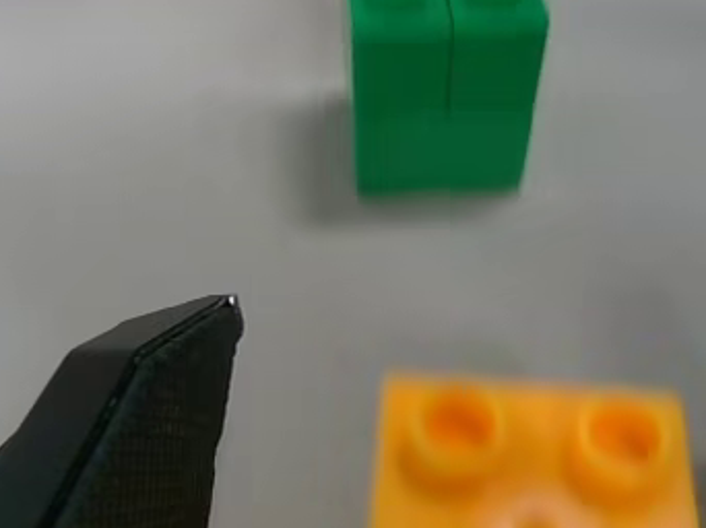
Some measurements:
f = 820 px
- Between the spot at pixel (x=661, y=444) and the spot at pixel (x=418, y=81), what's the distance? Answer in inches.
- 2.9 in.
- how far between the spot at pixel (x=444, y=211) and the spot at pixel (x=519, y=118)
Answer in inches.
- 0.9 in.
- Camera distance of the spot at pixel (x=519, y=118)? Answer in inches.
- 5.4 in.
